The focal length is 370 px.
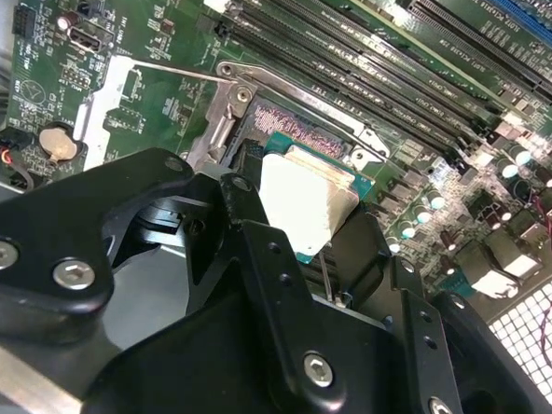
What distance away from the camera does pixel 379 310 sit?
0.106m

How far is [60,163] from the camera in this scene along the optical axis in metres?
0.216

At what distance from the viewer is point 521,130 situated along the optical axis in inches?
7.67

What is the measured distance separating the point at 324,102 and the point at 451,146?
0.074m

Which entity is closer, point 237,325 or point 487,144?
point 237,325

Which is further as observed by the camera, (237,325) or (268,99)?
(268,99)

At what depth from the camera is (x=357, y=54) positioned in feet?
0.571

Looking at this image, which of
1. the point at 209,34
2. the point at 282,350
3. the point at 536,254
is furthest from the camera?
the point at 536,254

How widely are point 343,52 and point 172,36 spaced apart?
3.20 inches

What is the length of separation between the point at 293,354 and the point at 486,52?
17.3 centimetres

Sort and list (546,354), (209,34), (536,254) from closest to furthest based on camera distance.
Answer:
(209,34), (546,354), (536,254)

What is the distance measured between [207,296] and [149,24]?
0.139m

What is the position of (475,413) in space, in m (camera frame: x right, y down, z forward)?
(0.051, 0.053, 0.092)

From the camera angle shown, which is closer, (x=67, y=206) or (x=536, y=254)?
(x=67, y=206)

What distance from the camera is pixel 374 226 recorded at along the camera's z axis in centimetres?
13.8

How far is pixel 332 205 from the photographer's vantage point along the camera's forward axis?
0.479 feet

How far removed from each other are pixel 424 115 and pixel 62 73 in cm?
18.6

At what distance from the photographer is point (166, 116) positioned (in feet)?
0.649

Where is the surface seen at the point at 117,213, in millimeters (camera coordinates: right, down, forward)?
(-34, 2, 80)

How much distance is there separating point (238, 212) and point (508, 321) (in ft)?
0.677

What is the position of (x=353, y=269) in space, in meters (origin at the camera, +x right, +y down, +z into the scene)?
(0.028, 0.023, 0.134)

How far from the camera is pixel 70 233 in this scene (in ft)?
0.222

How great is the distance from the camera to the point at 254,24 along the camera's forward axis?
168 mm
